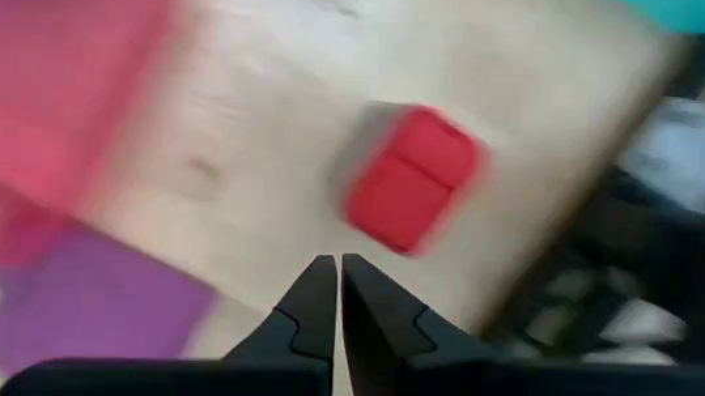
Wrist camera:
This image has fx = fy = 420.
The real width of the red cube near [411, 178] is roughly 4.2 centimeters.
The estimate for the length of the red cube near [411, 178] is 6.2 centimeters.
